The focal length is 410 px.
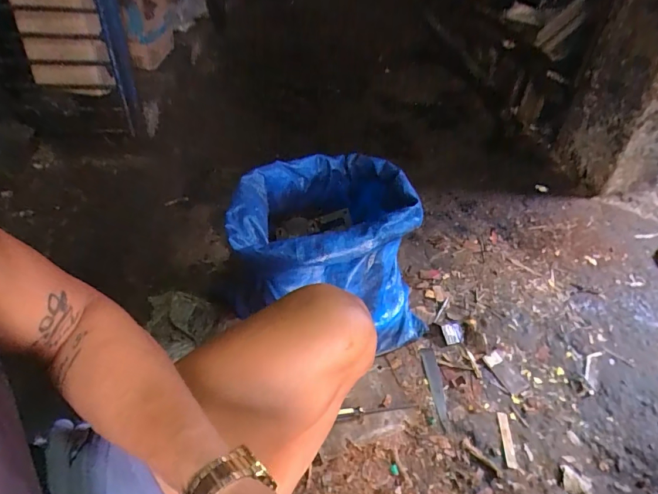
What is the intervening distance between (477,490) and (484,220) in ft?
2.681

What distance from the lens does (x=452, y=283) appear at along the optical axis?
111.4 centimetres

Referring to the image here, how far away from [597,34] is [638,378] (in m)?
1.131

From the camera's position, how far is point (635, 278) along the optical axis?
3.748 feet

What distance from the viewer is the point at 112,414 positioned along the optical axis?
1.069 feet

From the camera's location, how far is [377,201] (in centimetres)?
93.3

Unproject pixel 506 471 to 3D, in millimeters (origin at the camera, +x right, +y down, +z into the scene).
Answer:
(327, 412, 750)

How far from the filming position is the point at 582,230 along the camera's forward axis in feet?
4.216

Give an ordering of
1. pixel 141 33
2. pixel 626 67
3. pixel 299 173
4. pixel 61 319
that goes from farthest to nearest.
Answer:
pixel 141 33 → pixel 626 67 → pixel 299 173 → pixel 61 319

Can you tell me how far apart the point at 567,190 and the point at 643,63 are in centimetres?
43.6

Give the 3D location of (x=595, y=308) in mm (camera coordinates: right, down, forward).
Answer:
(694, 161, 1062)

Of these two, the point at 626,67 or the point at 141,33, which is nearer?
the point at 626,67

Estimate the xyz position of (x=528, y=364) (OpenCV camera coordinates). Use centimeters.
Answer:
(45.0, 26.6, 92.3)

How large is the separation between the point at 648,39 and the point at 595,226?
567 mm

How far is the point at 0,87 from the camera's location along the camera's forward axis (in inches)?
55.61

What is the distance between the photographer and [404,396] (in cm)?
85.1

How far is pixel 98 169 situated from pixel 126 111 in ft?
0.778

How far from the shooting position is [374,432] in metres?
0.787

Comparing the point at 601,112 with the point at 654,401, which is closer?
the point at 654,401

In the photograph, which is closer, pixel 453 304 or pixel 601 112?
pixel 453 304

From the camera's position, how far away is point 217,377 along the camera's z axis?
37.9cm

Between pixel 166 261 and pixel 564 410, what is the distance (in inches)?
42.66

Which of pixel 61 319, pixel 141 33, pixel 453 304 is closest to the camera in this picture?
pixel 61 319
